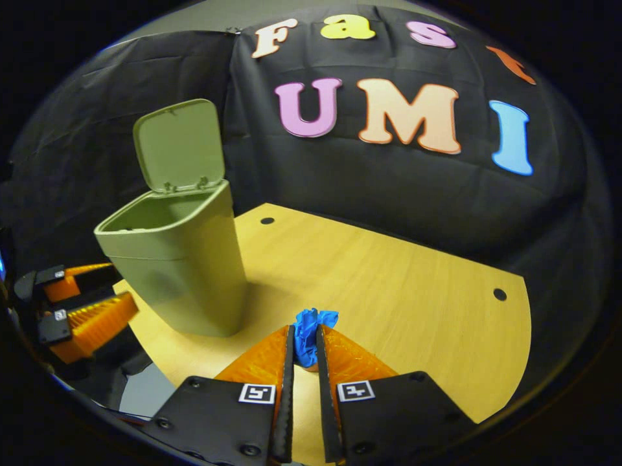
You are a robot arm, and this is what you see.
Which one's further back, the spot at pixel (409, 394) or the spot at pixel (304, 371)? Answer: spot at pixel (304, 371)
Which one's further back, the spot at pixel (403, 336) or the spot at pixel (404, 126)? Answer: spot at pixel (404, 126)
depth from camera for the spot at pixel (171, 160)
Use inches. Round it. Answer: 12
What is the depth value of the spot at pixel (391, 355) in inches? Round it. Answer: 12
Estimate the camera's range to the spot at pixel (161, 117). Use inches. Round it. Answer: 10
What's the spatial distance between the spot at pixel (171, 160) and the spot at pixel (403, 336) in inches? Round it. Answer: 22
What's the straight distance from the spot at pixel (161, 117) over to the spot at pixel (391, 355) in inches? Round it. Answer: 24
